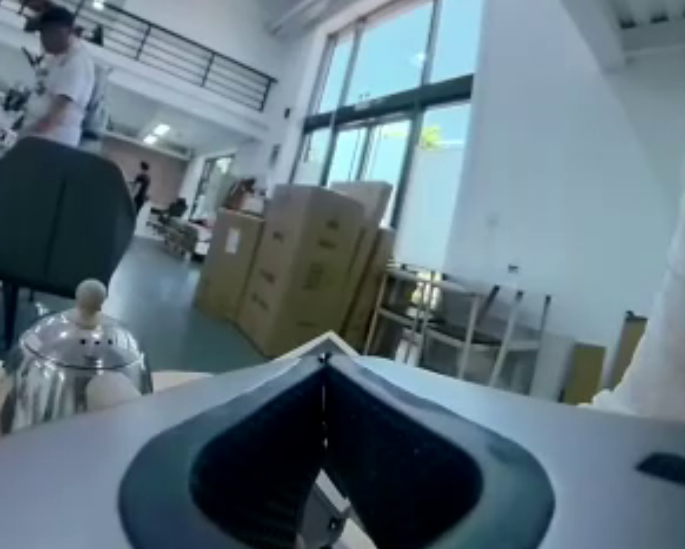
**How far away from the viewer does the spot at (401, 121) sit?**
413 centimeters

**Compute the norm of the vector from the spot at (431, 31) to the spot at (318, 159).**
255 centimeters

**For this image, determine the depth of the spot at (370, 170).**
450 centimeters

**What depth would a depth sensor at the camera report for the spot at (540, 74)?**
251 centimeters

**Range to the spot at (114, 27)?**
402 centimeters

